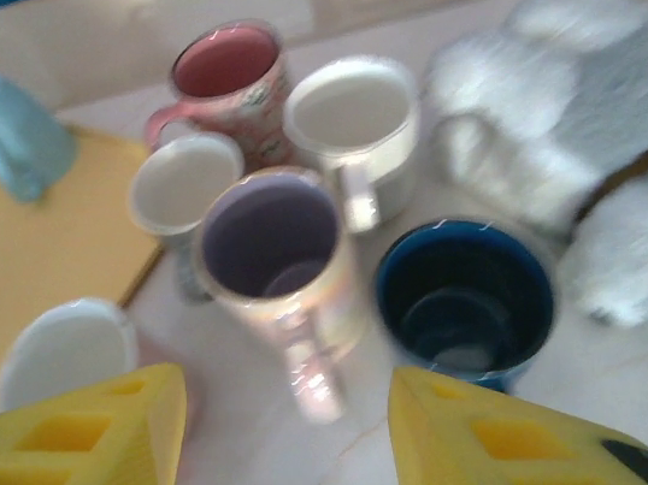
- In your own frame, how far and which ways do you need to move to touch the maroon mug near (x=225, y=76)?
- 49 mm left, then 3 mm up, then 324 mm forward
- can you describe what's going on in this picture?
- a yellow gripper is reaching toward a group of mugs in different colours on a pale surface. there's something fluffy in white and grey on the right, and a tan board with a light blue object on the left. the picture is a bit blurry.
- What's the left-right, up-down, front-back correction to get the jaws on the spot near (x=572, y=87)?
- 159 mm right, then 20 mm up, then 199 mm forward
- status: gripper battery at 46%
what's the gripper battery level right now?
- 46%
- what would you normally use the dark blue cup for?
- drinking coffee or tea
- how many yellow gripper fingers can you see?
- two
